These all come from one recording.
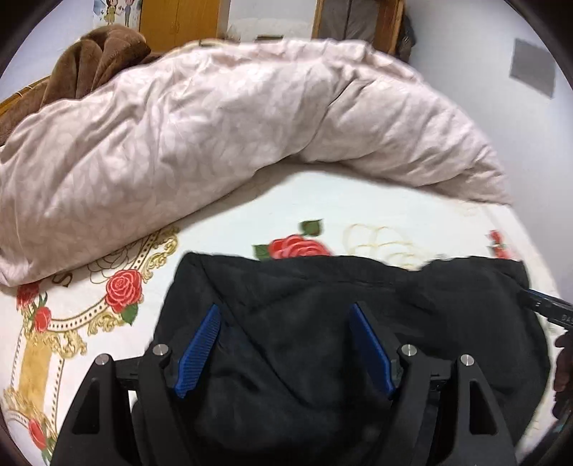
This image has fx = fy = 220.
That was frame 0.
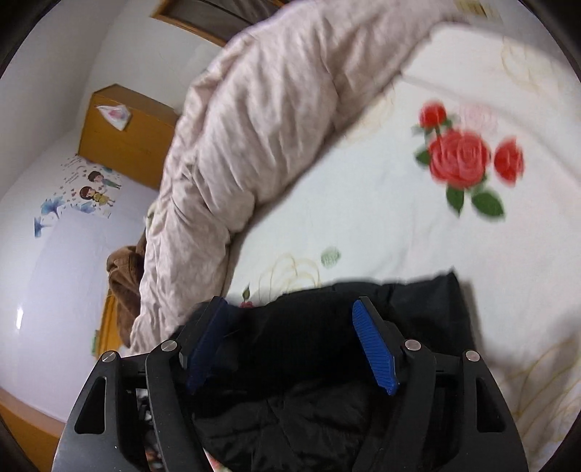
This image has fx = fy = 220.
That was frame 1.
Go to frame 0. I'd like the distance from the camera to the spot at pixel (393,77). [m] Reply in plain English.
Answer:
The depth at the spot at pixel (393,77) is 0.350 meters.
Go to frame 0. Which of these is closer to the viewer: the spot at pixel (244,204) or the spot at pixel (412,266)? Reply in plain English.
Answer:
In the comparison between the spot at pixel (244,204) and the spot at pixel (412,266), the closer to the camera is the spot at pixel (412,266).
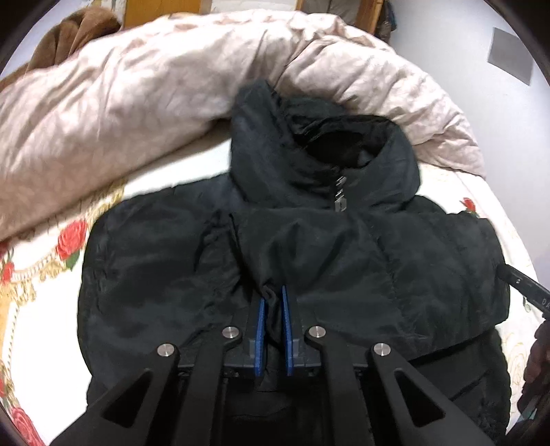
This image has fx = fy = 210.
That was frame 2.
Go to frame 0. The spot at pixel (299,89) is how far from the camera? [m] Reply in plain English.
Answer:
The camera is separated from the spot at pixel (299,89) by 0.298 meters.
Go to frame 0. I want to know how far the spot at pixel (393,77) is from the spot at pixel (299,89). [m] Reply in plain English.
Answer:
distance from the spot at pixel (393,77) to the spot at pixel (299,89) is roughly 0.266 meters
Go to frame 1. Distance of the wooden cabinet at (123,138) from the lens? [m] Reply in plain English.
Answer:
The depth at the wooden cabinet at (123,138) is 1.676 meters.
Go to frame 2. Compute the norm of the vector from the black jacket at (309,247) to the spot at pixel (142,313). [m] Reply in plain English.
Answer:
Straight-line distance, the black jacket at (309,247) to the spot at pixel (142,313): 0.120 meters.
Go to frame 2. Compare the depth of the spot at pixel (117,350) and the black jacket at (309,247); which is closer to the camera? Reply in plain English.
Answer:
Comparing the spot at pixel (117,350) and the black jacket at (309,247), the smaller distance from the camera belongs to the spot at pixel (117,350).
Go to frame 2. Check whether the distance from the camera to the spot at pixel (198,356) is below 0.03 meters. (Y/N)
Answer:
N.
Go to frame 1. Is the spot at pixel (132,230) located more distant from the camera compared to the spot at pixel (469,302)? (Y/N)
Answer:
Y.
